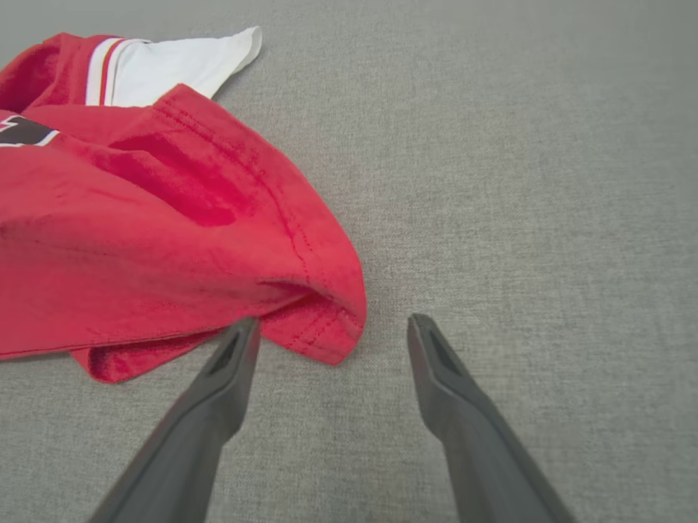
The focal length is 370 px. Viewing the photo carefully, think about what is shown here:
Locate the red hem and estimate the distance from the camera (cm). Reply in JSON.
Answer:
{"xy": [313, 324], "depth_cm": 13.0}

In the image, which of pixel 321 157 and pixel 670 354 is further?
pixel 321 157

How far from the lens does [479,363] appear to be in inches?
4.90

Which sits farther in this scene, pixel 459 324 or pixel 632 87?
pixel 632 87

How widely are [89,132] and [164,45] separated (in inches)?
4.62

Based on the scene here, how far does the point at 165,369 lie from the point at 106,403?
0.028m

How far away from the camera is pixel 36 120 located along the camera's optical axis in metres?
0.196

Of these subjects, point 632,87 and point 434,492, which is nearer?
point 434,492

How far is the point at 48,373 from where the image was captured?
149 millimetres

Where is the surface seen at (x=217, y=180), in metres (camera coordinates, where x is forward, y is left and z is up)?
(0.166, 0.060, 0.037)

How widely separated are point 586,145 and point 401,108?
8.4cm

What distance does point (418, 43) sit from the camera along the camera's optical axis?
0.220 meters

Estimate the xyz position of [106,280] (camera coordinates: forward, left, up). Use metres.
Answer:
(0.136, 0.094, -0.007)

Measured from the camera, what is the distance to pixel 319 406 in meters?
0.123

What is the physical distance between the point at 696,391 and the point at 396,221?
0.372ft

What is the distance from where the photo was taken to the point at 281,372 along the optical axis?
13.1 centimetres

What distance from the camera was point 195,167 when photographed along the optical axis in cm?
16.9

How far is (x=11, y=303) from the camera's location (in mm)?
149
